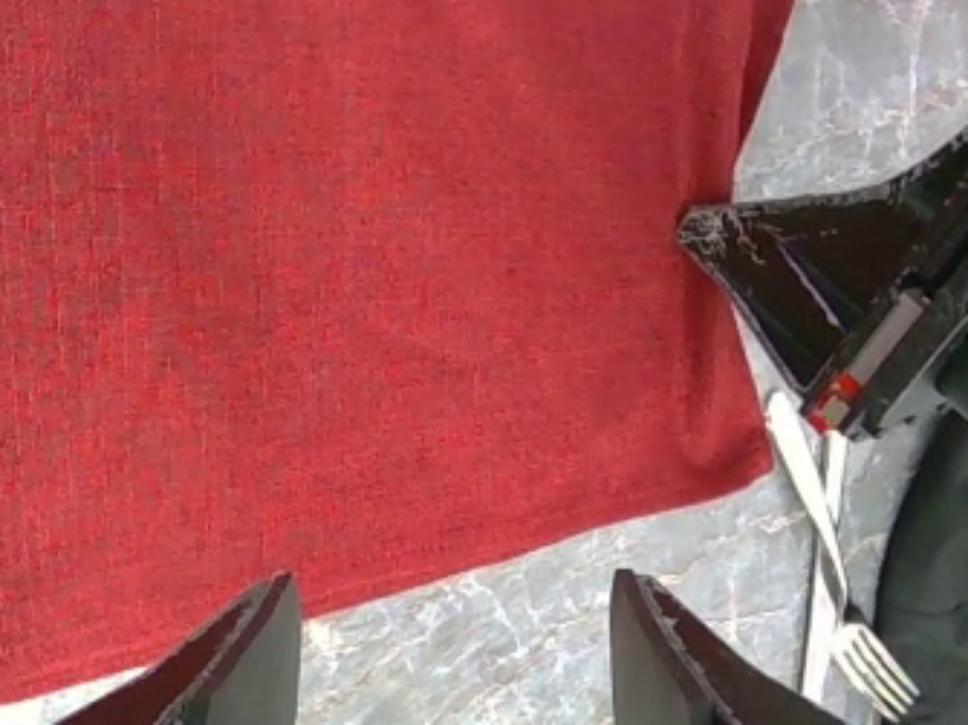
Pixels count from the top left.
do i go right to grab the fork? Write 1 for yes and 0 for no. 1
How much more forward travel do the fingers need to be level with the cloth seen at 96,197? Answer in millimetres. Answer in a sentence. Along the tool axis, the cloth seen at 96,197 sits beyond the tool tip by 126 millimeters.
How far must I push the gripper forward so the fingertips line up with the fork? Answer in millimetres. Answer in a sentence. Along the gripper's pointing direction, the fork lies ahead of the fingertips by 189 millimeters.
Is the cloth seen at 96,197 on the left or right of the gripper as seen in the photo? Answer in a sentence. In the photo, the cloth seen at 96,197 is found to the left of the gripper.
